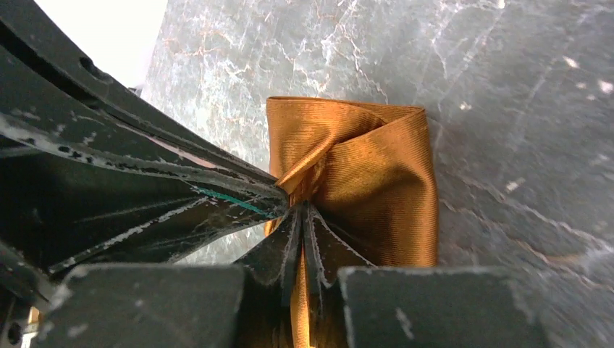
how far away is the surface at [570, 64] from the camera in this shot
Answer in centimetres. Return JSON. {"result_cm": 8.5}
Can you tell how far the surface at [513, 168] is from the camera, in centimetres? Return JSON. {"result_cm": 9.3}
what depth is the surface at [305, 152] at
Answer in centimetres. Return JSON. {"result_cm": 12.9}
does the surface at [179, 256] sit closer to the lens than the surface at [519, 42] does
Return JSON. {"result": false}
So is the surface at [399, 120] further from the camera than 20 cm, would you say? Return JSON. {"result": false}
